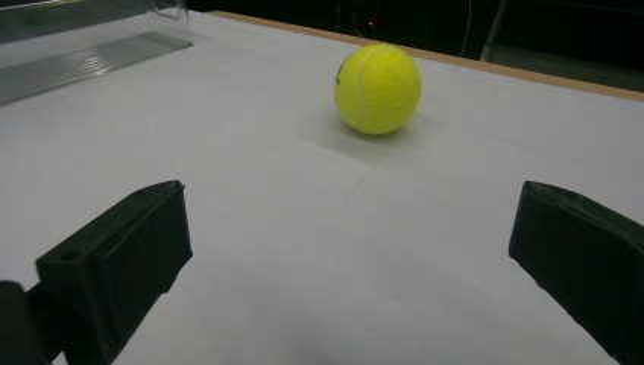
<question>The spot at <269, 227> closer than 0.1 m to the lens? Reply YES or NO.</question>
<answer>NO</answer>
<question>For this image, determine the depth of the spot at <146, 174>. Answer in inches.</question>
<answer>about 8.7 in</answer>
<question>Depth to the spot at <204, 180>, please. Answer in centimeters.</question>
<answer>about 21.7 cm</answer>
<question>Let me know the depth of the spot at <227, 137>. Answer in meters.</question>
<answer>about 0.258 m</answer>
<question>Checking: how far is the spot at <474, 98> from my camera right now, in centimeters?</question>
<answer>about 32.5 cm</answer>
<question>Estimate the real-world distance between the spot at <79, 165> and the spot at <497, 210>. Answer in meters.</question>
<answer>about 0.277 m</answer>
